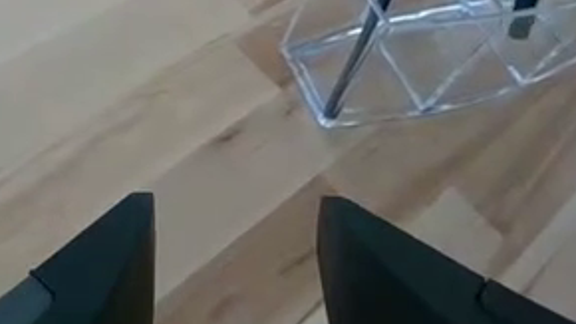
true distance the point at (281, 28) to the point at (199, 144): 0.09 m
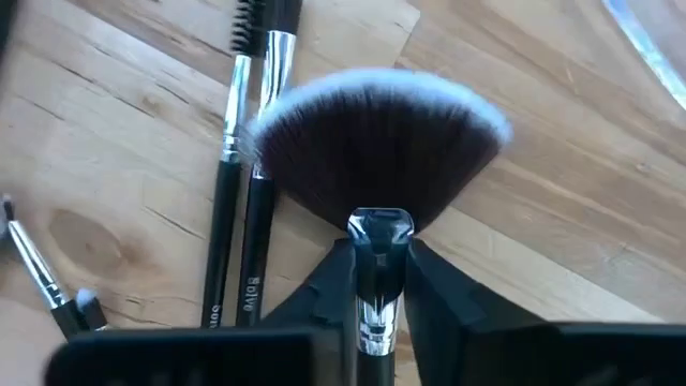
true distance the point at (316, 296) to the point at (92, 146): 0.07 m
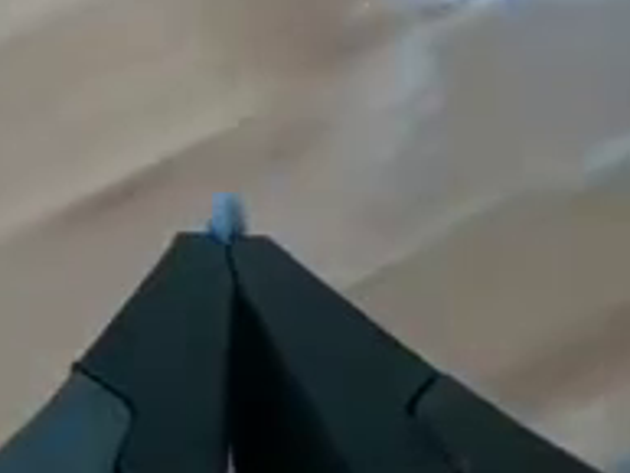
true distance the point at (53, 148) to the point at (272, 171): 0.05 m
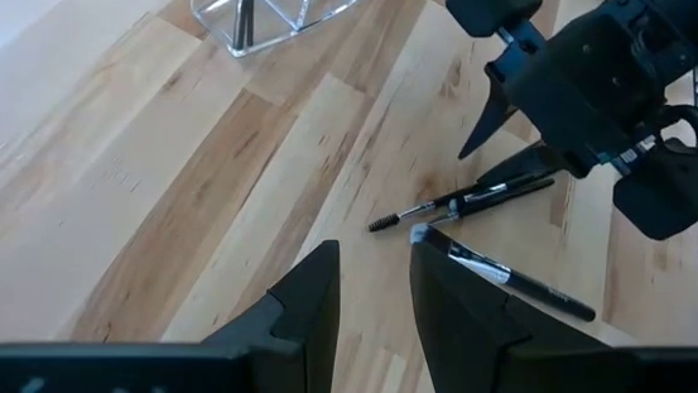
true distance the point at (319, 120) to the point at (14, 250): 0.19 m
